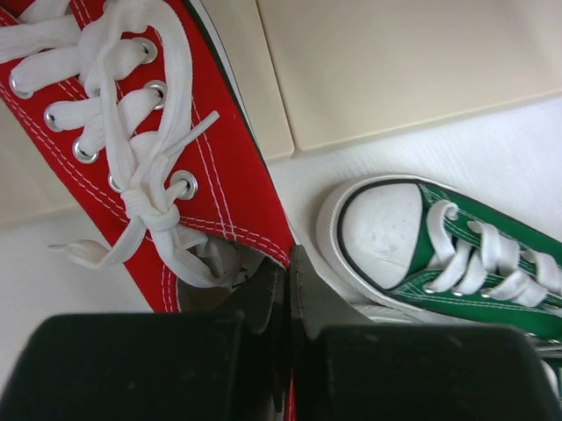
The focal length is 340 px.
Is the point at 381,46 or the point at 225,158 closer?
the point at 225,158

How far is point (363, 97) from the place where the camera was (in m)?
0.225

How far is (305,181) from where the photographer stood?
24.3 cm

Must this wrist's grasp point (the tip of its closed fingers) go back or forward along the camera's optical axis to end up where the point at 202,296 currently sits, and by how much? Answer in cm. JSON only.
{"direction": "back", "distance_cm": 2.0}

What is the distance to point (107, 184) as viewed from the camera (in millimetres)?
122

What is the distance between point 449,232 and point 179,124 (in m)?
0.170

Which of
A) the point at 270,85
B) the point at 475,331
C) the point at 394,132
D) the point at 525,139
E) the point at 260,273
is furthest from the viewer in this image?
the point at 525,139

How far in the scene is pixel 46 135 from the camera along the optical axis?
124 millimetres

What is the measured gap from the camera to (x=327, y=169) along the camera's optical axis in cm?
24.6

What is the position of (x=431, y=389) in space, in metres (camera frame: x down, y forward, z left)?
(0.016, 0.029, -0.013)

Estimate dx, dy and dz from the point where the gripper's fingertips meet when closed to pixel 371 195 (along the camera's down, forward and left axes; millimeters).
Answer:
(-29, 64, -52)

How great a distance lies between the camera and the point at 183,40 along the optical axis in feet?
0.365

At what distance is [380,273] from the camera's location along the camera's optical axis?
210 mm

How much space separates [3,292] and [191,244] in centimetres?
17.0

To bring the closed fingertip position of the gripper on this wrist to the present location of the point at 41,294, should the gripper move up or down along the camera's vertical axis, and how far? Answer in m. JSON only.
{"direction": "down", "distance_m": 0.033}

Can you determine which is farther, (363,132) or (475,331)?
(363,132)

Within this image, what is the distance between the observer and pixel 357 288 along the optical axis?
0.224m

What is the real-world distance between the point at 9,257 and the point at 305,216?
19.0 cm

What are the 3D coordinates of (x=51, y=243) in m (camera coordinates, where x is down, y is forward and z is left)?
(0.020, 0.215, 0.148)

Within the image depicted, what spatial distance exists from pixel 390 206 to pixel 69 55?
0.176 metres

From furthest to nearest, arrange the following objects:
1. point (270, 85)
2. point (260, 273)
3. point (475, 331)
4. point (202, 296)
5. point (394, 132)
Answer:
point (394, 132) → point (270, 85) → point (202, 296) → point (260, 273) → point (475, 331)

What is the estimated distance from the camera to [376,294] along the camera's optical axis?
0.722ft

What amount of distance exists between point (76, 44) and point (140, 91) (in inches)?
1.30

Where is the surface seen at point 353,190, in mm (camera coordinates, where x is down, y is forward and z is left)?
(-13, 216, -43)

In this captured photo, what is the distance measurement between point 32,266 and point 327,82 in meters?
0.220

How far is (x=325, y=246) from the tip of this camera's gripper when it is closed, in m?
0.074

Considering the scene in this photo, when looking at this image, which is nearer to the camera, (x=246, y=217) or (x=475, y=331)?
(x=475, y=331)
